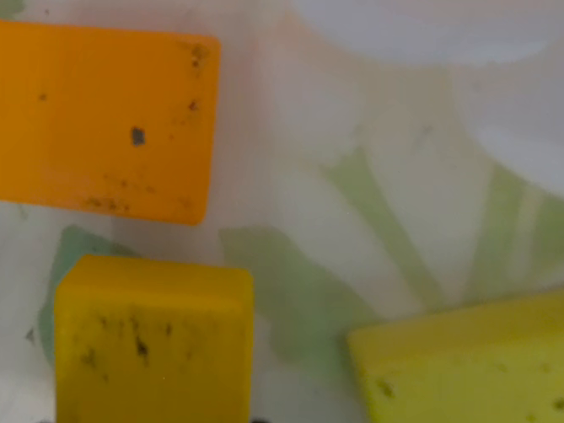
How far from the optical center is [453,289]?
0.115 metres

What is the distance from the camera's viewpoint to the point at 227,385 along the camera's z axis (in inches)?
3.40

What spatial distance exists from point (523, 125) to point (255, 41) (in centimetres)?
4.7

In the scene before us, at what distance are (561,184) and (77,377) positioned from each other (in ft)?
0.282

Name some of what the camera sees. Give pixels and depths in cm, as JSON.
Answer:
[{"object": "short yellow block", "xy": [151, 361], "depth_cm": 8.5}]

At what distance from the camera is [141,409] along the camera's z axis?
86mm

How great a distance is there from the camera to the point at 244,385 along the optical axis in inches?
3.43

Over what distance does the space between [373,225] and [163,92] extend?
4.6cm

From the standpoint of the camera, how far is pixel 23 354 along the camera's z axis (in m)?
0.111

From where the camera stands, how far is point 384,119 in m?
0.105

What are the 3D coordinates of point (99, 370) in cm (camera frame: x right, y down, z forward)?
(-2.8, 2.2, 8.4)

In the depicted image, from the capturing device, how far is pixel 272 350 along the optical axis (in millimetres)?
116

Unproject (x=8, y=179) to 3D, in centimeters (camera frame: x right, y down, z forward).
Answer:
(-4.6, -0.5, 8.8)

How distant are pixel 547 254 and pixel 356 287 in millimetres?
33

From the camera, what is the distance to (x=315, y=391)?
0.390 ft
